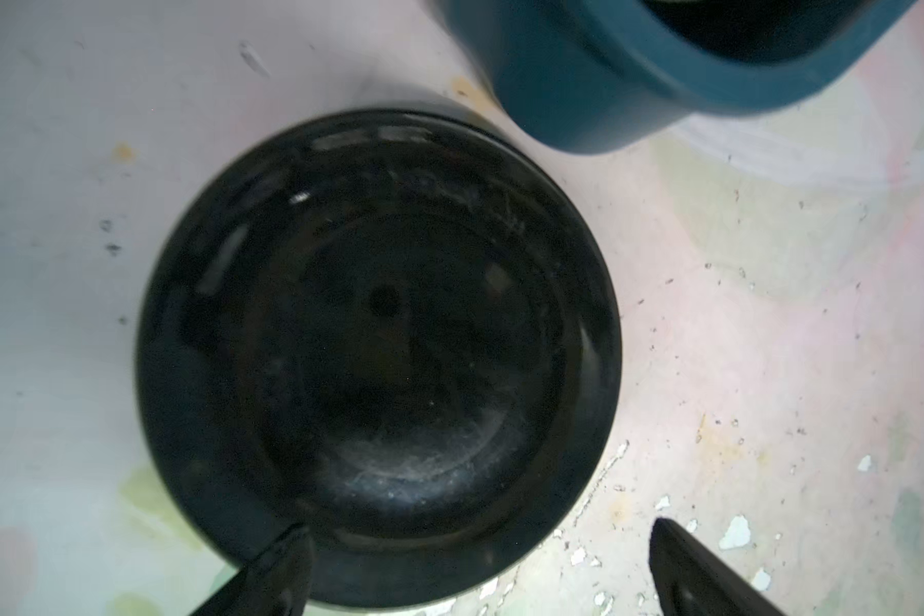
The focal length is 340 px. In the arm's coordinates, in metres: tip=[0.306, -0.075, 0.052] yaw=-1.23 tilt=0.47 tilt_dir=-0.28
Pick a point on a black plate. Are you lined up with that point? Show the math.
Black plate: pixel (378, 357)
Where the gripper would land: (447, 473)
Error right in the picture ~ -0.024 m
Error up in the picture ~ 0.043 m
Picture right, in the arm's axes = (cos(yaw), sin(yaw)) = (cos(-1.23), sin(-1.23)) = (0.334, -0.942)
Picture up, in the arm's axes = (-sin(yaw), cos(yaw)) = (0.942, 0.334)
Move = error right * picture right + error up * picture up = -0.024 * (0.334, -0.942) + 0.043 * (0.942, 0.334) = (0.032, 0.037) m
Goal = tip + move = (0.306, -0.075) + (0.032, 0.037) = (0.338, -0.038) m
Length of the move = sqrt(0.032**2 + 0.037**2) = 0.049 m
Lined up (within 0.02 m)? 0.049 >= 0.02, so no
